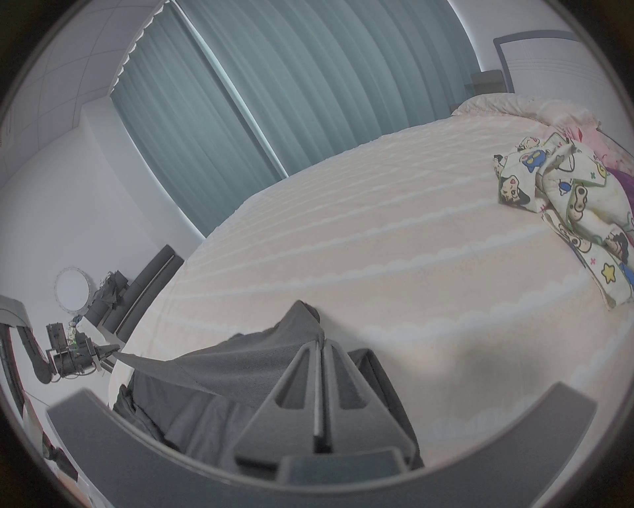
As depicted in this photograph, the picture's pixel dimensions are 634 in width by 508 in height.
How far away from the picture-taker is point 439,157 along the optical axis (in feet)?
1.07

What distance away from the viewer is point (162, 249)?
160.0 centimetres

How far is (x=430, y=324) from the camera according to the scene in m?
0.12

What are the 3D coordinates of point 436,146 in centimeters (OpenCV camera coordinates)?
(35.4, -31.8, 39.1)

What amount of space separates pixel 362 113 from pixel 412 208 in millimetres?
1177

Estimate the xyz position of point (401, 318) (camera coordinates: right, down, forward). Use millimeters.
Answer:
(75, 57, 137)

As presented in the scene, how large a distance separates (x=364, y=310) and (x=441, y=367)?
86mm

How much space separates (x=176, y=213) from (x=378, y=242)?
2.51 metres

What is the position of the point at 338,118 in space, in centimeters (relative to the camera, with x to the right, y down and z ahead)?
(15.5, -96.5, 102.2)

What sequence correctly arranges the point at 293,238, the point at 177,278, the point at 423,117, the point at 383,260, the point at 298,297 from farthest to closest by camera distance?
the point at 423,117, the point at 177,278, the point at 293,238, the point at 298,297, the point at 383,260

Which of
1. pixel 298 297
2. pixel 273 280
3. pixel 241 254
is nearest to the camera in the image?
pixel 298 297

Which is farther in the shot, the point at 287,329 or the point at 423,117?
the point at 423,117

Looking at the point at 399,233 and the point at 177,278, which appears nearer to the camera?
the point at 399,233

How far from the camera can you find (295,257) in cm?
29.1

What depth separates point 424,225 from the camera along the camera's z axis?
0.667ft

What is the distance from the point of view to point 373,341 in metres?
0.13

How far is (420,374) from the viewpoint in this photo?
96mm

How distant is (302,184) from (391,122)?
2.940 ft

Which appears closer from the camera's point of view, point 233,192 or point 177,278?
point 177,278

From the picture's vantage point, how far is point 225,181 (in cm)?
151.9

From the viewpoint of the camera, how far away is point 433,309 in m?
0.13

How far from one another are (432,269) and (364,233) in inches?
4.59

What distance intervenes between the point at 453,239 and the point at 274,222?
44.1 cm
